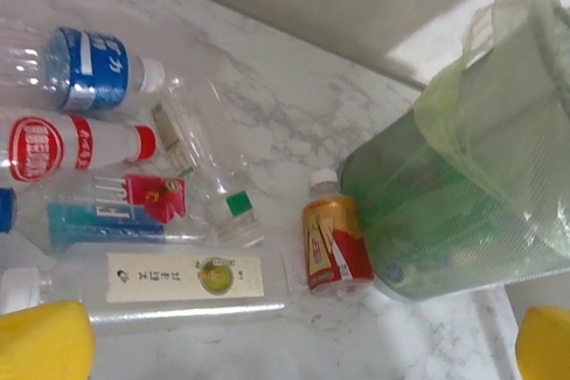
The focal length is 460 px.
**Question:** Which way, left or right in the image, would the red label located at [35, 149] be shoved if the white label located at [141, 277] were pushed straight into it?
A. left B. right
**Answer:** A

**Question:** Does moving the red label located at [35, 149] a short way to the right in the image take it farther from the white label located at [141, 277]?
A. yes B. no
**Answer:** B

